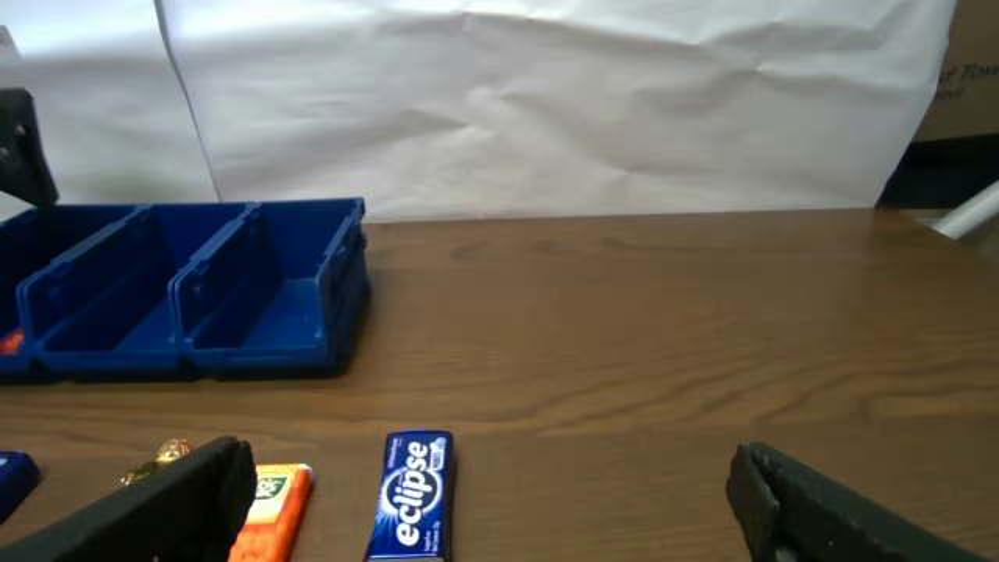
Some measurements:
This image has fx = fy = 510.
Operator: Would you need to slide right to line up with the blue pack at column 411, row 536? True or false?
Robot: False.
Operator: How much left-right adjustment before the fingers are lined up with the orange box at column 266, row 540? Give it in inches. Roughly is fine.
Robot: left by 5
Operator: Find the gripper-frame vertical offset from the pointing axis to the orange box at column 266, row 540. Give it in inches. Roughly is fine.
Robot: down by 6
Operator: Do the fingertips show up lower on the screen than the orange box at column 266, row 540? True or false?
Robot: False.
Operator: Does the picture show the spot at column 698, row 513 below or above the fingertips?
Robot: Below.
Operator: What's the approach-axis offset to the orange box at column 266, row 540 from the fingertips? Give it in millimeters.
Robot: 85
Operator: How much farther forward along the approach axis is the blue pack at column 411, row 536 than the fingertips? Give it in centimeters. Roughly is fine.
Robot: 8
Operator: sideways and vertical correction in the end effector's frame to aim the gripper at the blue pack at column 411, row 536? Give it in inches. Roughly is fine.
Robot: left by 2, then down by 6
